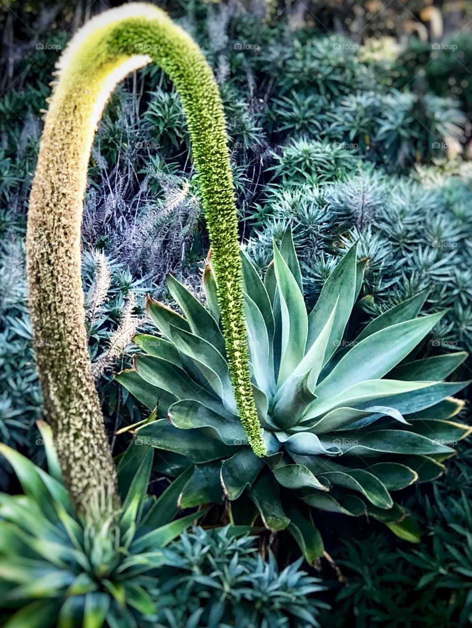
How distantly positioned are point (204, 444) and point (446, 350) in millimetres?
956

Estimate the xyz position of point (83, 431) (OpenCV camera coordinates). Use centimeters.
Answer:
(-39, 30, 152)

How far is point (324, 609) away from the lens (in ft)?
5.17

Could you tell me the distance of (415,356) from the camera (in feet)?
6.39

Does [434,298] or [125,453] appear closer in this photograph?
[125,453]

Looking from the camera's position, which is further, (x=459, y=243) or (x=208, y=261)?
(x=459, y=243)

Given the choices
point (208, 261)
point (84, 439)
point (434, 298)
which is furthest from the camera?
point (434, 298)

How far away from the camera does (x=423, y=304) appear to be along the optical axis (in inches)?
82.0

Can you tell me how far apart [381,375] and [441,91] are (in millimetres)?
1958

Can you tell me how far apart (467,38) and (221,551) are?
9.76ft

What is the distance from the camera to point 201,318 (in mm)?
1777

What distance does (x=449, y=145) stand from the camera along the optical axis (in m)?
2.79

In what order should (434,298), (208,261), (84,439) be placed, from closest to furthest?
(84,439) → (208,261) → (434,298)

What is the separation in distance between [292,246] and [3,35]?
136 cm

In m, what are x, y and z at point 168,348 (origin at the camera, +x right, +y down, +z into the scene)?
(-0.20, 0.10, 1.77)

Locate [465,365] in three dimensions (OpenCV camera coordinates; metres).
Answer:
(0.80, 0.18, 2.06)

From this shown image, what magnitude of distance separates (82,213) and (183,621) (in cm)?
110

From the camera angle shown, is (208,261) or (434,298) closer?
(208,261)

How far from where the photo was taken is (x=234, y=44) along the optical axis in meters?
2.37

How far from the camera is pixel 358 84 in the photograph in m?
2.57

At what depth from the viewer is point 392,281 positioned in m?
2.02

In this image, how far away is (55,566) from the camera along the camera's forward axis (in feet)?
4.11

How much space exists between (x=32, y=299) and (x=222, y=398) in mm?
577
